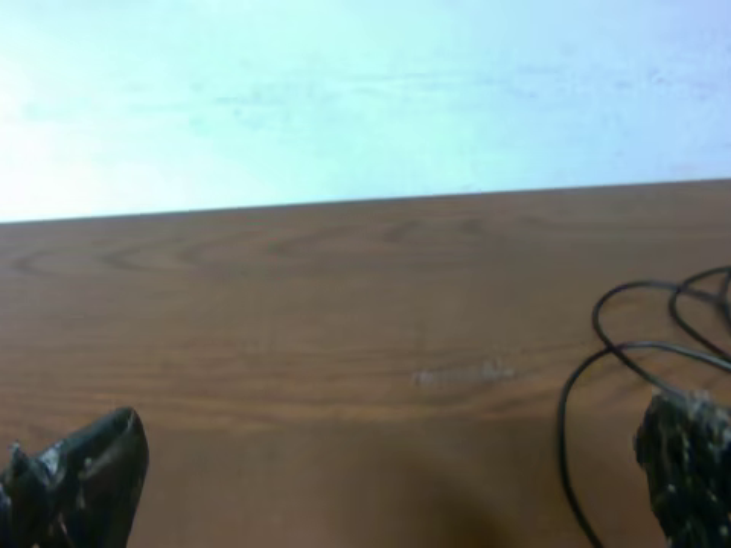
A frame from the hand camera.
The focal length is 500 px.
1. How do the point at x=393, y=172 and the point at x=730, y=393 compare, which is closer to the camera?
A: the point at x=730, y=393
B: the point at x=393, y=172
A
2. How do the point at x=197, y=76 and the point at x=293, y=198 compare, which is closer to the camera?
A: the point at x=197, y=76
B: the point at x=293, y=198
A
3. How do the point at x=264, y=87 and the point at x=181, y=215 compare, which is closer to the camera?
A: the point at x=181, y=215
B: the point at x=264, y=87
B
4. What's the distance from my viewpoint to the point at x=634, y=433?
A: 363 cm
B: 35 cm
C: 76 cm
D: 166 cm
B
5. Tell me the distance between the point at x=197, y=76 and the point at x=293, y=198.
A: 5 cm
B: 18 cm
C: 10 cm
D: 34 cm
B
